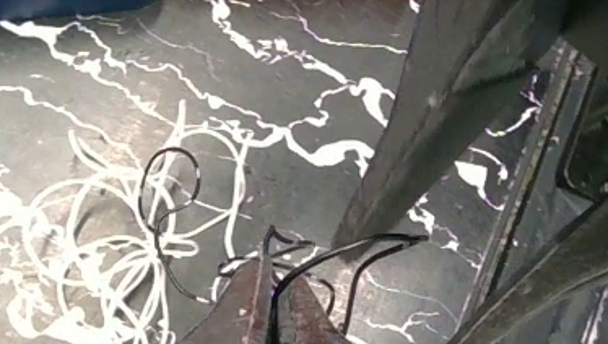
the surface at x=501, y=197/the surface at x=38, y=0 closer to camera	the surface at x=38, y=0
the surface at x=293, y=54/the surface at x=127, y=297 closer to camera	the surface at x=127, y=297
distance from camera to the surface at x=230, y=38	402 mm
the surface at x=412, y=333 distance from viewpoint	381 mm
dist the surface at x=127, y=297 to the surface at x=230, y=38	156 mm
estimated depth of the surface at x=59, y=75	372 mm
